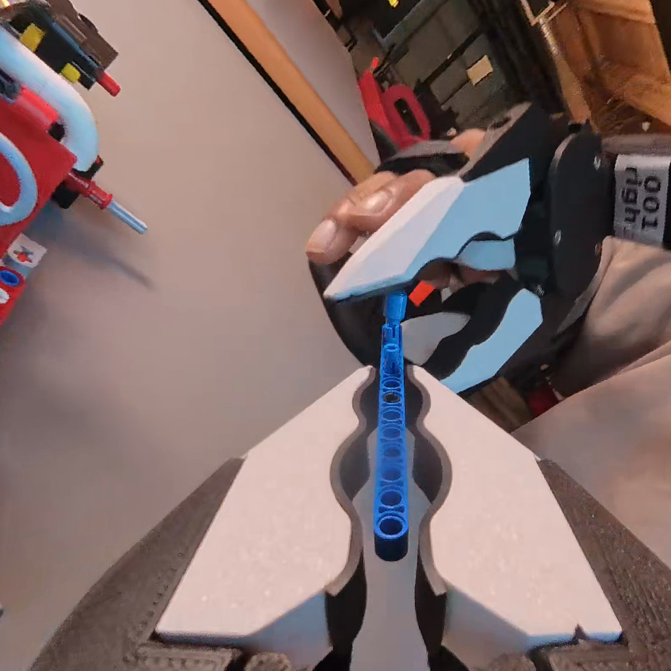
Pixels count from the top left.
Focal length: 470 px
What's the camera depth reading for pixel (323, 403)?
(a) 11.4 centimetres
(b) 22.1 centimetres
a
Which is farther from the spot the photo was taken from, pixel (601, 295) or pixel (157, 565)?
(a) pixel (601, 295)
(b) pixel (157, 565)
a
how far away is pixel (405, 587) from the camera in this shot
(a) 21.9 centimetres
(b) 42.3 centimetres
a
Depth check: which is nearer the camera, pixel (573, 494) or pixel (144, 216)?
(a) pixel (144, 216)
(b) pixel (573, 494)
b
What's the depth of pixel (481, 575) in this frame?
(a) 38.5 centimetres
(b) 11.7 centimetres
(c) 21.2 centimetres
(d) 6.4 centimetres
d
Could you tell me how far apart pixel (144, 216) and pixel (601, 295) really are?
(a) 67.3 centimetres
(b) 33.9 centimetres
b
